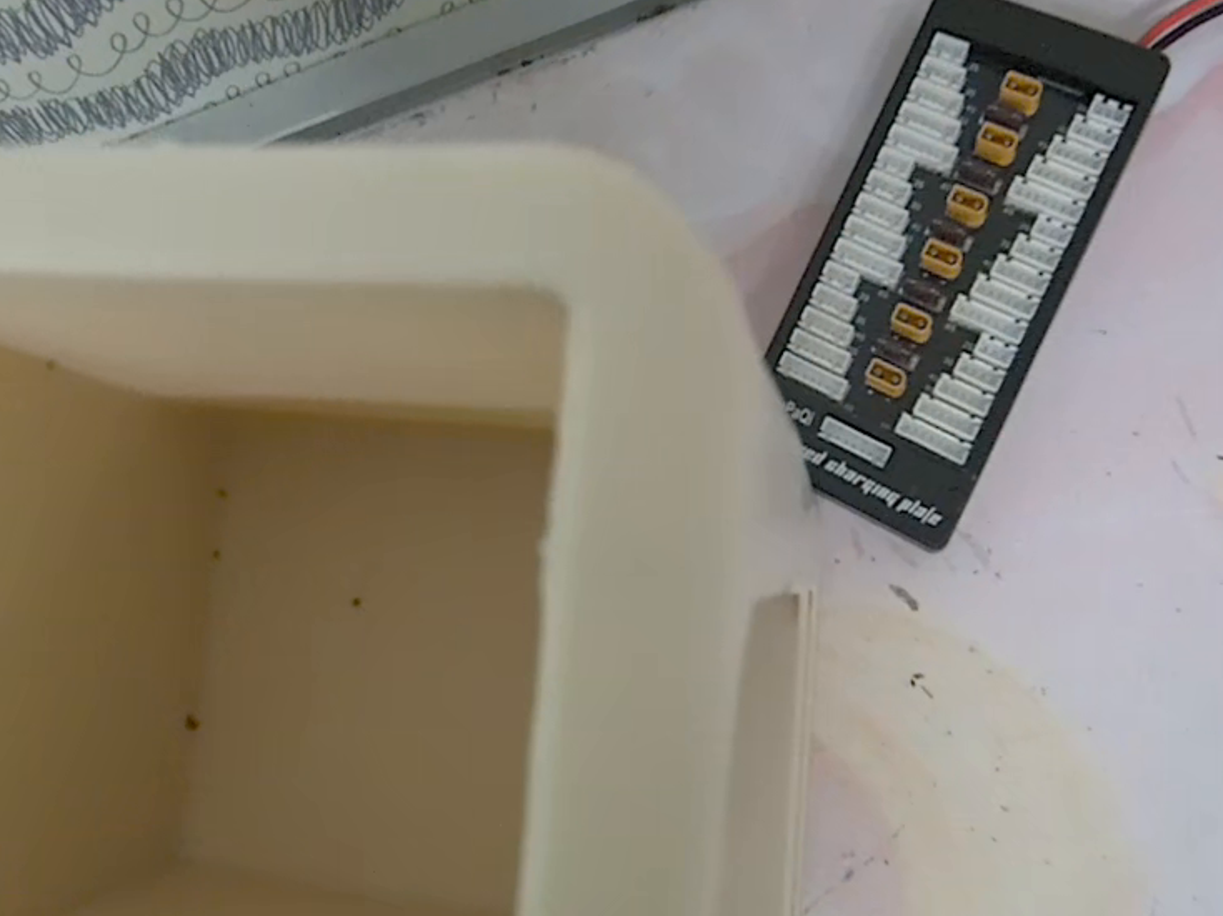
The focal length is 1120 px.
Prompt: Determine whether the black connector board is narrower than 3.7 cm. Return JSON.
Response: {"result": false}

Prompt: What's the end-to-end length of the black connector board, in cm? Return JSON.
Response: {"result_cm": 14.2}

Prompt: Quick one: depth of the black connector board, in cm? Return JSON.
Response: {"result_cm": 31.9}

